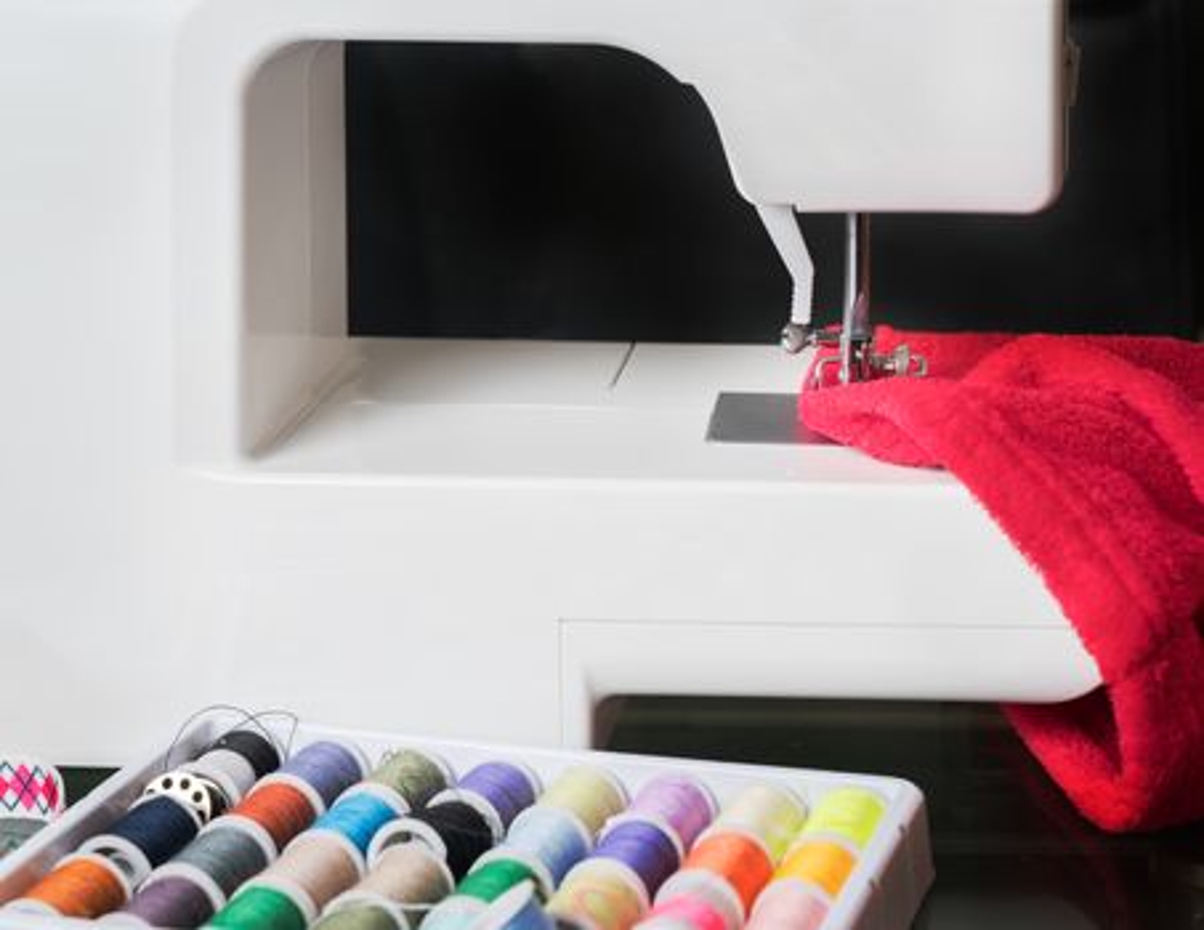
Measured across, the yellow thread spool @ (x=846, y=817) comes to 1.9 centimeters.
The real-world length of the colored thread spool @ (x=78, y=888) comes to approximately 2.7 centimeters.
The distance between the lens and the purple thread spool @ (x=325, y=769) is 98.7 centimeters.
